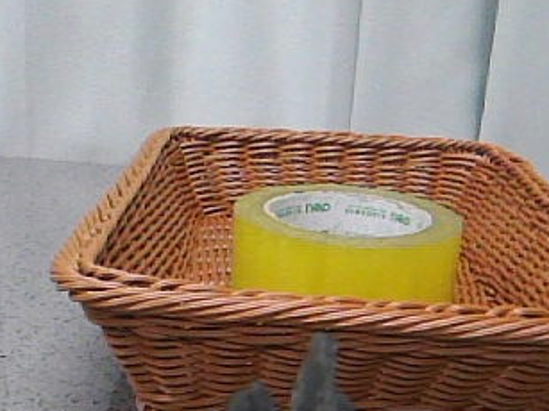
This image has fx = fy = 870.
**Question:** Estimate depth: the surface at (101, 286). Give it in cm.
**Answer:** 29.8 cm

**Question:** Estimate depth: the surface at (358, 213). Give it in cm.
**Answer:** 46.2 cm

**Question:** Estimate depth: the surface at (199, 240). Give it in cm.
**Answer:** 55.5 cm

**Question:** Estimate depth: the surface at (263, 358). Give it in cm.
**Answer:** 31.2 cm

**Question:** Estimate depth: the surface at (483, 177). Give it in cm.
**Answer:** 58.8 cm

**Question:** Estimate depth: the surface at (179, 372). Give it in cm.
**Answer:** 31.8 cm

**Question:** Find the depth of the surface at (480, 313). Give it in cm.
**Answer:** 30.1 cm

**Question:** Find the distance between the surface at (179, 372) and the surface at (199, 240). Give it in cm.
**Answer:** 24.1 cm

